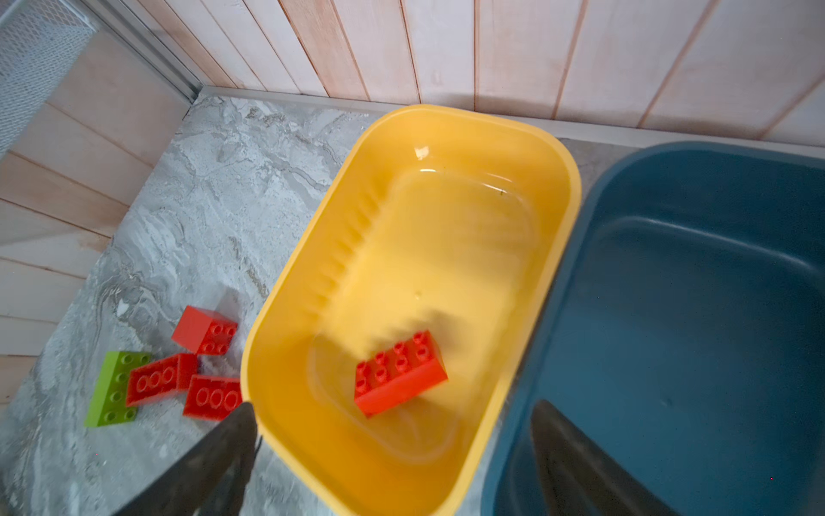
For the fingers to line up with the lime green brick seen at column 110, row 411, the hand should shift 280 millimetres left.
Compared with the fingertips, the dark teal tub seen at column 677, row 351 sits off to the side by 172 millimetres right.
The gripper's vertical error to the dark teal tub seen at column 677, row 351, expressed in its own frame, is 41 millimetres down.
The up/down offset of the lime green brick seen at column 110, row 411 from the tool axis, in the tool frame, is 165 millimetres down.
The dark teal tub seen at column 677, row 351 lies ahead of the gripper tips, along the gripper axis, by 72 millimetres.
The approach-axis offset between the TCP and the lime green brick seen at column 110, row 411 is 122 millimetres.
